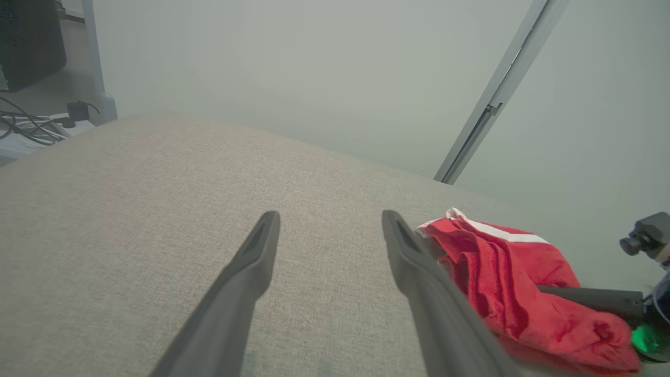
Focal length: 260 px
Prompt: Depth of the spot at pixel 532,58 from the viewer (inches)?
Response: About 23.2 in

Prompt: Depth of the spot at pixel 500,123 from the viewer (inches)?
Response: About 26.6 in

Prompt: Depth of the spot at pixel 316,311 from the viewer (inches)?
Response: About 7.4 in

